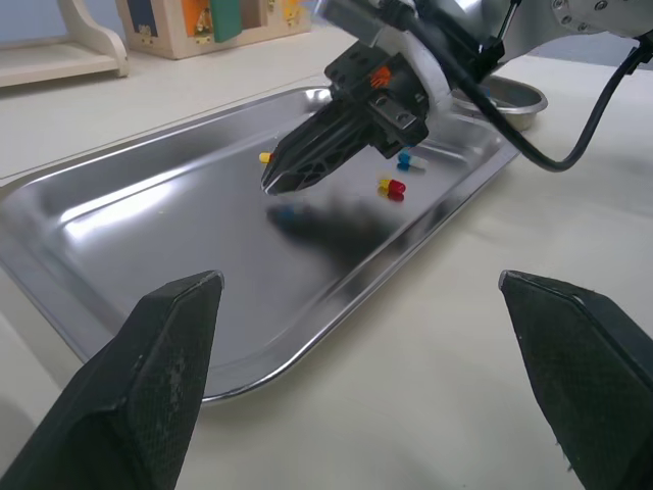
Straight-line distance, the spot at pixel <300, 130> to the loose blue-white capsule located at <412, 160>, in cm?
That's roughly 10.0 cm.

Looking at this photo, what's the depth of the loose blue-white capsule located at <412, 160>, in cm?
The loose blue-white capsule located at <412, 160> sits about 29.7 cm away.

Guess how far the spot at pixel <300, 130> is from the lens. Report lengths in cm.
Roughly 23.7 cm.

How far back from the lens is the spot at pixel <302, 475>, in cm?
I'd estimate 12.4 cm.

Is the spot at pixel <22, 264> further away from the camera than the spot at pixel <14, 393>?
yes

